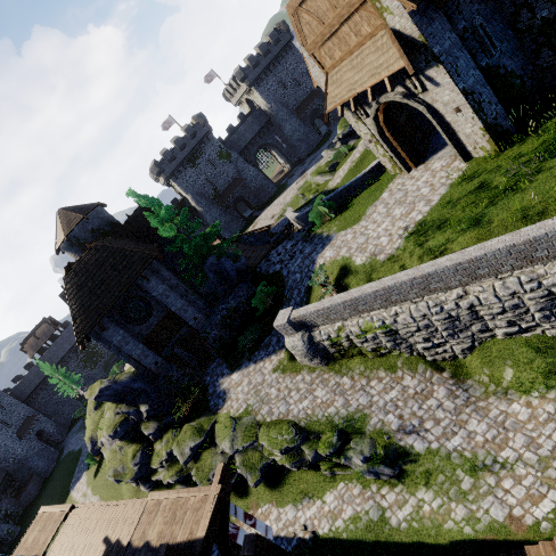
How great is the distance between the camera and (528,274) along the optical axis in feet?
36.5

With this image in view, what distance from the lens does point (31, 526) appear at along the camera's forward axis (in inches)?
722

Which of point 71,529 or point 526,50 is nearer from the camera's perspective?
point 526,50

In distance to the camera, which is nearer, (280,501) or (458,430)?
(458,430)

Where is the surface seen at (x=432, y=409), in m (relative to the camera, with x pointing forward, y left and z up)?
(13.58, -5.52, -4.77)

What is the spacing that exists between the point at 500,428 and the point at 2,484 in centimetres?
5604

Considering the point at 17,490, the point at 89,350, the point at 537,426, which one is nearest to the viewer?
the point at 537,426

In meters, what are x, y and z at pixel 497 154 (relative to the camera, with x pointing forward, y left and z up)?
(13.72, -7.71, 4.37)

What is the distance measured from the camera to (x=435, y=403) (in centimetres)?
1367

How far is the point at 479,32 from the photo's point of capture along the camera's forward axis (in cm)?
1306

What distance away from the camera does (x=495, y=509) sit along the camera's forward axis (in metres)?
10.5

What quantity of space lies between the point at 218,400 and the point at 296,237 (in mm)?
11229

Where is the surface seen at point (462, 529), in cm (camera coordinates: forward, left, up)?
(1077, -523, -722)

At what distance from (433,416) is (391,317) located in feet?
12.3

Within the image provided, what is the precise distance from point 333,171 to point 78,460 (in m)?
41.7

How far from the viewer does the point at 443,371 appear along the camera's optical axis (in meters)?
14.4

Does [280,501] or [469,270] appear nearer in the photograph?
[469,270]

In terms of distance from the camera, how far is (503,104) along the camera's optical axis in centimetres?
1391

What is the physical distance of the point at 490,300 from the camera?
1190 cm

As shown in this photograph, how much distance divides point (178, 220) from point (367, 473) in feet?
65.3

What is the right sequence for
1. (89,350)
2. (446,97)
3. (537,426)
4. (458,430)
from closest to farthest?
(537,426) < (458,430) < (446,97) < (89,350)

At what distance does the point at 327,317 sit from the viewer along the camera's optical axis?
16152mm

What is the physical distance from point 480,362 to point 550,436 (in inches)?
115
